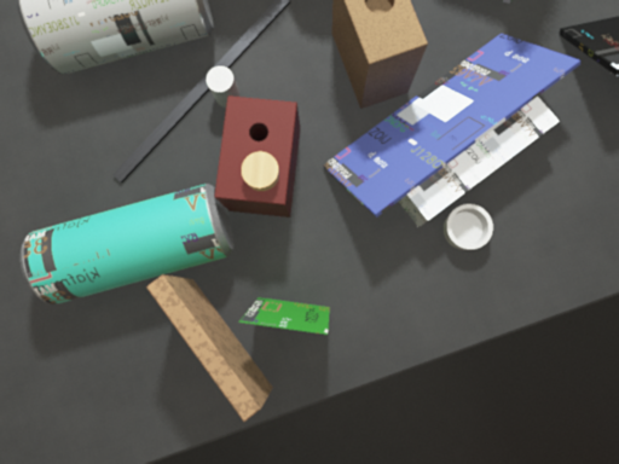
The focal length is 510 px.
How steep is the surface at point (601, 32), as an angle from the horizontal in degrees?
41
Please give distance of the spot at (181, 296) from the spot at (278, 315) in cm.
6.2
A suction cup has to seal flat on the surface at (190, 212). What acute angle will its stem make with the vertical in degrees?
11
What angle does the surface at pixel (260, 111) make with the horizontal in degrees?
0
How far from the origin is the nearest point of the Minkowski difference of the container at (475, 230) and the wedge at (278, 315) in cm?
10.0
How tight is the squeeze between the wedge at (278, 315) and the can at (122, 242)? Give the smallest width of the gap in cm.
3.7
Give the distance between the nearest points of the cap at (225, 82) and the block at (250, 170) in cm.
1.5
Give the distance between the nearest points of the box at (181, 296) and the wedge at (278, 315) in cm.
2.0
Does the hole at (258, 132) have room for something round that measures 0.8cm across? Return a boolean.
True
